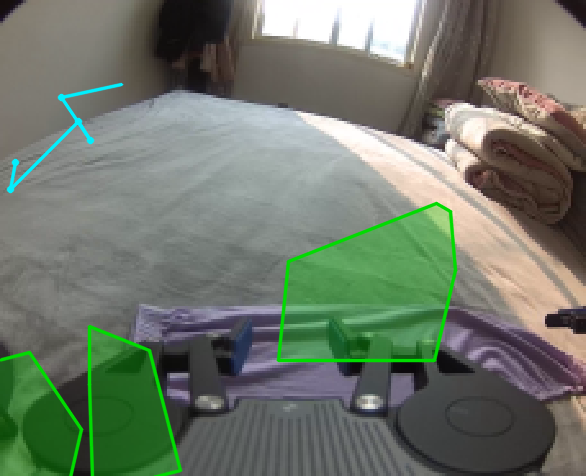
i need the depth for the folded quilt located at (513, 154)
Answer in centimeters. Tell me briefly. The camera is 64.4 cm from the folded quilt located at (513, 154).
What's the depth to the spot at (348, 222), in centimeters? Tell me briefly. Roughly 39.5 cm.
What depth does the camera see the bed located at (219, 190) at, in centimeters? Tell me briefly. Depth: 40.5 cm.
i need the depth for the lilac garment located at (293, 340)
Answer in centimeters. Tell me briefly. 22.2 cm or so.
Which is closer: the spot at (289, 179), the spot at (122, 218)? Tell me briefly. Going with the spot at (122, 218).
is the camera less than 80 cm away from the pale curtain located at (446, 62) No
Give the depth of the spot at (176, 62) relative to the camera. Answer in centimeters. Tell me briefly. The spot at (176, 62) sits about 161.4 cm away.
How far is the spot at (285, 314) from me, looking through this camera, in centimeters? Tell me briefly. The depth is 23.8 cm.
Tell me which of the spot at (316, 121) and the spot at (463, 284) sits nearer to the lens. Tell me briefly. The spot at (463, 284) is nearer.
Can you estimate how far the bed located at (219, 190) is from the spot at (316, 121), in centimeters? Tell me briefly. I get 83.9 cm.
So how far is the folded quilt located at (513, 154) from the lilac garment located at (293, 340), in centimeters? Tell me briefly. Around 96.3 cm, point to point.
